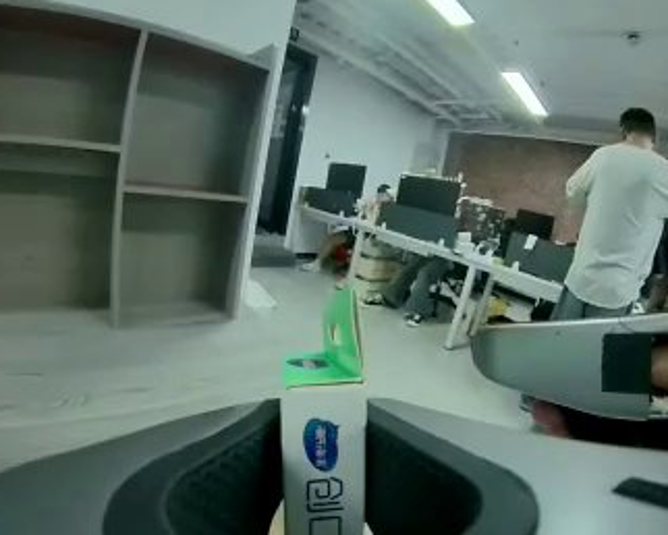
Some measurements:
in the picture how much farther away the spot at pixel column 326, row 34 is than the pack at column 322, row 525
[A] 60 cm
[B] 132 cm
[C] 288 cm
C
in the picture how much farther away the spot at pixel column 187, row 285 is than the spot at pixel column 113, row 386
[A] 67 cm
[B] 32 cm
B
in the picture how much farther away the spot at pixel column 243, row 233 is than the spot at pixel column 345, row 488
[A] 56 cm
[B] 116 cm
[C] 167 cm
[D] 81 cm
A
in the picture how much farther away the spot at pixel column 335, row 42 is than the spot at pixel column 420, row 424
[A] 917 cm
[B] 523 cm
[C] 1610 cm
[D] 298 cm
D
